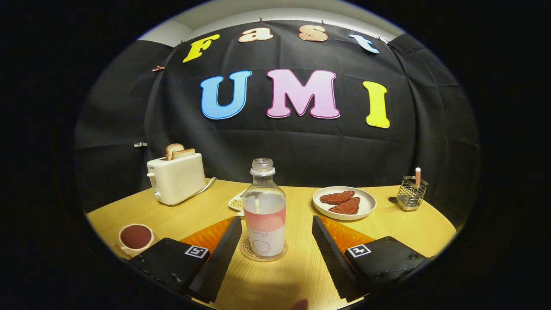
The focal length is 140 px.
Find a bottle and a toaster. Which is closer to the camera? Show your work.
Bottle: pixel (264, 211), depth ≈ 14.9 cm
Toaster: pixel (177, 177), depth ≈ 35.2 cm
Comparison: 14.9 < 35.2
Closer: bottle
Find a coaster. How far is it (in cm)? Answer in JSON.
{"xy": [247, 255], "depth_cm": 18.2}
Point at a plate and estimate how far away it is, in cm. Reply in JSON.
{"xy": [366, 203], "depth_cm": 34.4}
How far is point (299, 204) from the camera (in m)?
0.348
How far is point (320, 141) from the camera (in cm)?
59.8
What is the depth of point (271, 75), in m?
0.562
